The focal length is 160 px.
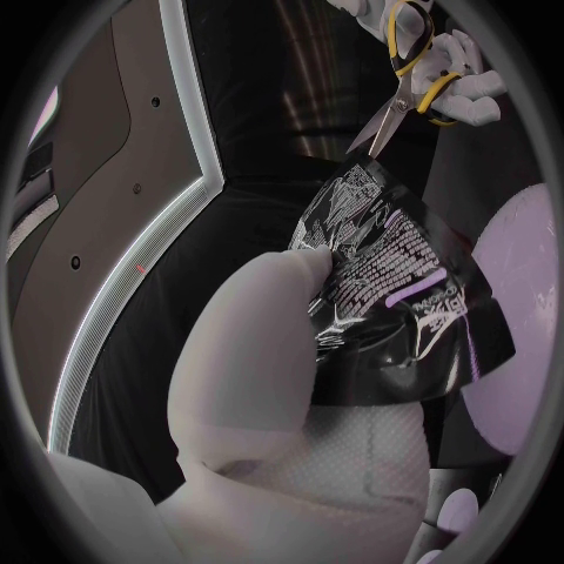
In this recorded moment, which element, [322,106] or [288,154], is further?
[288,154]

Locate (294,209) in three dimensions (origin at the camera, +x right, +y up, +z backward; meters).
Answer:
(0.077, 0.428, -1.136)

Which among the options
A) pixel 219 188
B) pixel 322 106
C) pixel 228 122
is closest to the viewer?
pixel 322 106

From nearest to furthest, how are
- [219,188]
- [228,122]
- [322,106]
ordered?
[322,106]
[228,122]
[219,188]

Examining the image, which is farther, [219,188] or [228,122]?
[219,188]

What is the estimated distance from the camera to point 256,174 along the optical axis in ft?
4.47

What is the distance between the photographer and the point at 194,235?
118.7 centimetres

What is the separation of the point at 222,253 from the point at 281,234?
403 mm

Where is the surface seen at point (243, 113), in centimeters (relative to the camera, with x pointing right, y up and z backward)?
(-32.3, 108.7, -99.0)

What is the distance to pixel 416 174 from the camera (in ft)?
2.48

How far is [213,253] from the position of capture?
3.362 feet

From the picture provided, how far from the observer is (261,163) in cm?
127.4

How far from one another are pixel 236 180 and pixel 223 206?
1.031 ft

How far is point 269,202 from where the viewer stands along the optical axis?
48.96 inches

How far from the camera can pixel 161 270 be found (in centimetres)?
103.2

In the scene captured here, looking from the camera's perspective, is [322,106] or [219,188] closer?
[322,106]

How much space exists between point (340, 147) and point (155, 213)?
149.6 cm

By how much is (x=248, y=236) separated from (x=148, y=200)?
34.44 inches

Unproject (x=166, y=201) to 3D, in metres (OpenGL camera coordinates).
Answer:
(-0.993, 0.541, -1.065)

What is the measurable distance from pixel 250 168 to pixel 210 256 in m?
0.81

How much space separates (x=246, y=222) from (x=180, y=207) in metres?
0.67

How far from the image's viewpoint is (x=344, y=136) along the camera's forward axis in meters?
0.89

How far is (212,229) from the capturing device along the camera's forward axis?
3.877 feet
